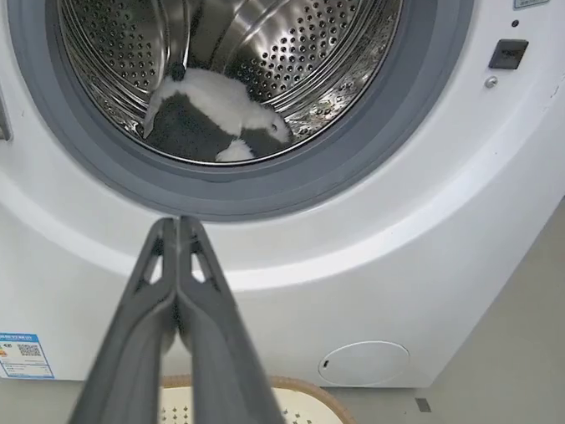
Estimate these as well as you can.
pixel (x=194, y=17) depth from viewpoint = 60.4 cm
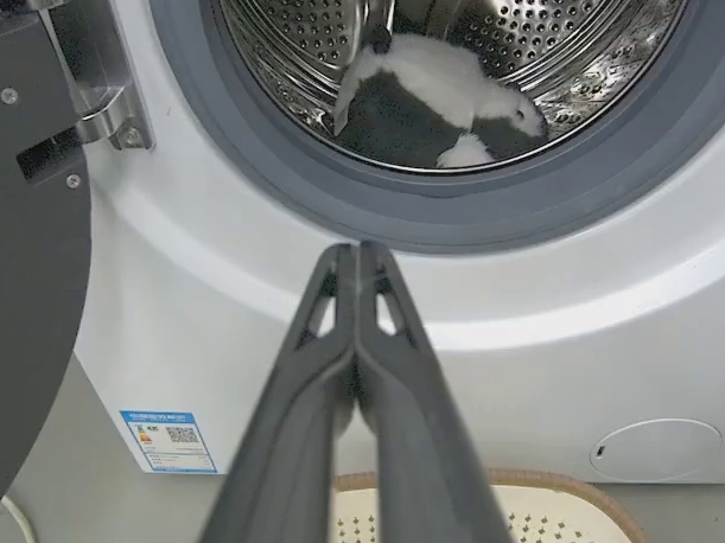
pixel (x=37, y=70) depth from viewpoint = 27.1 cm
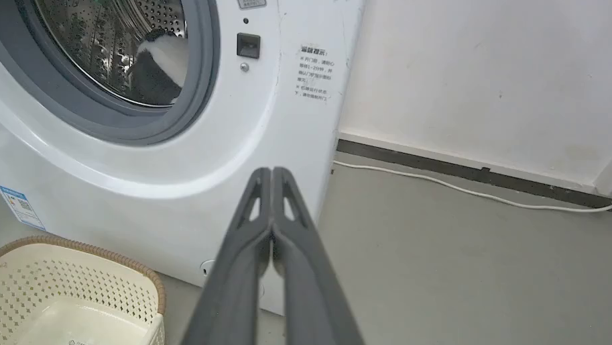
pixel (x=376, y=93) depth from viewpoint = 84.4 cm
